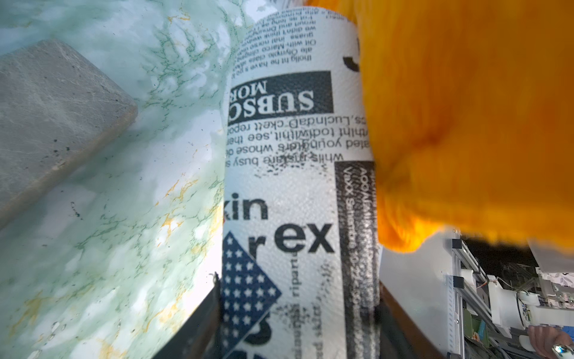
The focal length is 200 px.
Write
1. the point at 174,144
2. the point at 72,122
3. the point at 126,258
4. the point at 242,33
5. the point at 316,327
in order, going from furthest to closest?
the point at 242,33
the point at 174,144
the point at 126,258
the point at 72,122
the point at 316,327

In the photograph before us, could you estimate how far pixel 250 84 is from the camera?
0.08 meters

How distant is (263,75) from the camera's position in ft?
0.26

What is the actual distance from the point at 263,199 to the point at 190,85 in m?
0.22

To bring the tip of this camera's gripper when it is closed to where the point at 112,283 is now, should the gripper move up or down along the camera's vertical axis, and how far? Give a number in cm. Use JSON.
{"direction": "down", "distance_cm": 3.5}

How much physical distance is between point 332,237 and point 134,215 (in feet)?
0.63

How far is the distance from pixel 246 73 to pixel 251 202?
1.97 inches

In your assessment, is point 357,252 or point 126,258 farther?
point 126,258

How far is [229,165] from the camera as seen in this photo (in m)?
0.08

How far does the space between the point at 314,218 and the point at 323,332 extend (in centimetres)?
3.4

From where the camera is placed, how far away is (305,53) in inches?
3.14

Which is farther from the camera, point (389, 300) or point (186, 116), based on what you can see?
point (186, 116)

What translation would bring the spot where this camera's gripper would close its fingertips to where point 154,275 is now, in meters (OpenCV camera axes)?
(-0.127, 0.038, 0.083)

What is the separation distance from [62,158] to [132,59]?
118 mm

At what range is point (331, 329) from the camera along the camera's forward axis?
0.06 m

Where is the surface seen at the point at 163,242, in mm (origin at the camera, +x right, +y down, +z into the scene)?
(-125, 64, 187)

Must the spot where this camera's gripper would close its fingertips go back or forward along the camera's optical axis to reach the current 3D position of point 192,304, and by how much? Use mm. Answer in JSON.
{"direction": "forward", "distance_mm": 96}

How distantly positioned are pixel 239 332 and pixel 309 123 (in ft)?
0.23

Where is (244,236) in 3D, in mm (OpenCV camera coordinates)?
(-18, 22, 71)

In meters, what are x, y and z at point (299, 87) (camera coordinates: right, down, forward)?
(0.001, -0.029, 0.077)

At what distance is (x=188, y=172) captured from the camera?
0.21m

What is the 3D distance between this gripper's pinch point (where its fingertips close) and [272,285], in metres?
0.03

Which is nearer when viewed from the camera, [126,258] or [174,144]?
[126,258]

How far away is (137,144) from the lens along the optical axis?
0.624 ft

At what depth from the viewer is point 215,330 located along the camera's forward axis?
0.222 feet

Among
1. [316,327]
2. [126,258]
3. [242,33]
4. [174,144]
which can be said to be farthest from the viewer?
[242,33]

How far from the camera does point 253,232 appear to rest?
0.07 metres
